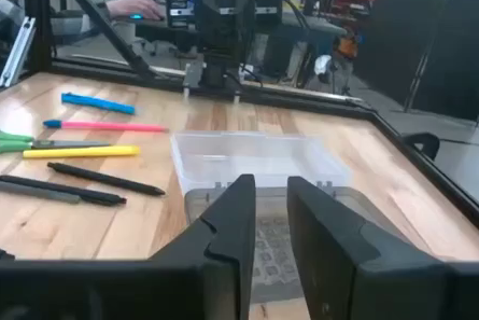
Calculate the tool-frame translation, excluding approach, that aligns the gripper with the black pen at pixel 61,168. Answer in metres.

0.219 metres to the left, 0.132 metres down

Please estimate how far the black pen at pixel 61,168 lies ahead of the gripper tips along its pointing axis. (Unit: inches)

10.6 inches

